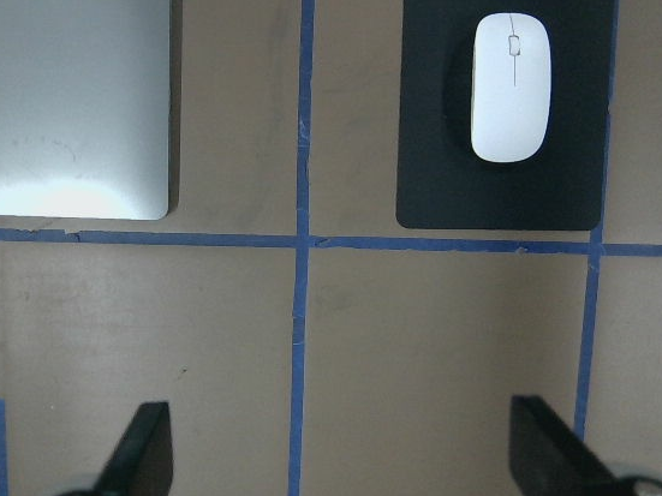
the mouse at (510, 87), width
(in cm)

Probably around 5.8 cm.

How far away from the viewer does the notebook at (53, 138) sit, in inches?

The notebook at (53, 138) sits about 17.0 in away.

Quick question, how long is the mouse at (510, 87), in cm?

11.1 cm, roughly.

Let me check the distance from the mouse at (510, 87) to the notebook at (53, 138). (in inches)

~13.7 in

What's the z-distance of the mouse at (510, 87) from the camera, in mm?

Around 410 mm.

